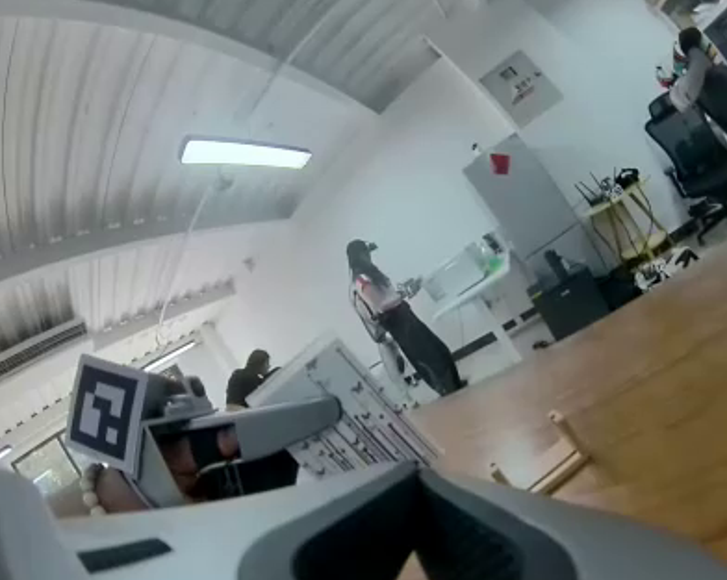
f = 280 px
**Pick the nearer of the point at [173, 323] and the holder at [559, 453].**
The holder at [559, 453]

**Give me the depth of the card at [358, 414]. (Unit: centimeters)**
Roughly 20.5 centimeters

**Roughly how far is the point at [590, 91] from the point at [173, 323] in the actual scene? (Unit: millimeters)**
Roughly 6039 millimeters

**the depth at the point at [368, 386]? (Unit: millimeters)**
Roughly 210 millimeters

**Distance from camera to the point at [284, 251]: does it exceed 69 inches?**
Yes

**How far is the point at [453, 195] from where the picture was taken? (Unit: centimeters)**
Roughly 260.2 centimeters

